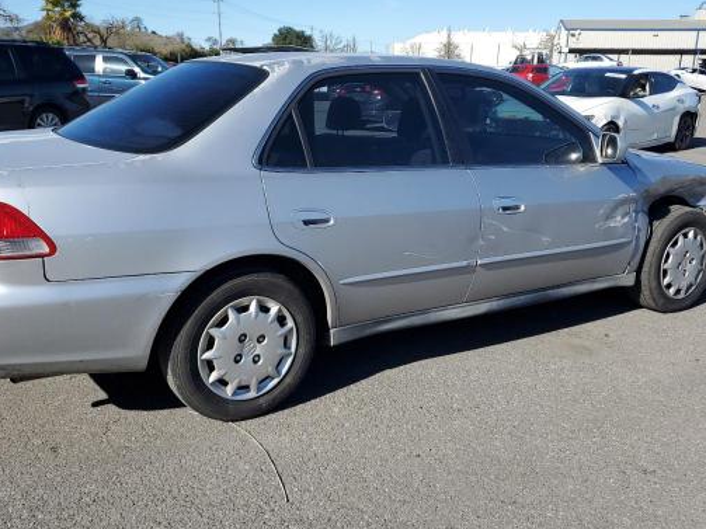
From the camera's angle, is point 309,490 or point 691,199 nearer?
point 309,490

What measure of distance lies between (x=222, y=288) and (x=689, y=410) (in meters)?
2.27

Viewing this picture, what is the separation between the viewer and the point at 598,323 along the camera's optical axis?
4.43 meters

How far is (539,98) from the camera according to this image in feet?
12.8

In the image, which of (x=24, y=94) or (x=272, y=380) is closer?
(x=272, y=380)

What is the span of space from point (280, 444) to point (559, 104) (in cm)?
246

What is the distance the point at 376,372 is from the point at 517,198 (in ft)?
3.78

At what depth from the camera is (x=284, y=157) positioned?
9.96 feet

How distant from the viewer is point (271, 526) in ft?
8.01

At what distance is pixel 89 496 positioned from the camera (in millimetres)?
2531

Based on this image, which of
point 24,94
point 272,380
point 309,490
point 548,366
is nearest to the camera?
point 309,490

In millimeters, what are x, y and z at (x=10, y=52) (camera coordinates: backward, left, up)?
(-10183, 5150, 3186)

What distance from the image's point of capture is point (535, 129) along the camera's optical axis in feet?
12.9

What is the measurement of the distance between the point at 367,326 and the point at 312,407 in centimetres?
47

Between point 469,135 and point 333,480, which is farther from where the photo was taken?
point 469,135

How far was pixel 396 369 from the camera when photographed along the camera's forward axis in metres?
3.68

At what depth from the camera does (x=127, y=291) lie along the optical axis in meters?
2.66

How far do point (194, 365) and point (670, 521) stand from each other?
1.90 meters

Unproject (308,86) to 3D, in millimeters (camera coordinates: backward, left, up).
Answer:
(-3165, 206, 817)

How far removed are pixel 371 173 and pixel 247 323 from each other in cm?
90

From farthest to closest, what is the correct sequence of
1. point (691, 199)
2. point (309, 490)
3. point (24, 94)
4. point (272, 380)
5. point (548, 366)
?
point (24, 94) → point (691, 199) → point (548, 366) → point (272, 380) → point (309, 490)

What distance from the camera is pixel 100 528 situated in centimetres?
237

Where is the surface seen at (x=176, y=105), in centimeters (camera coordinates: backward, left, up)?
(-317, 82, 73)
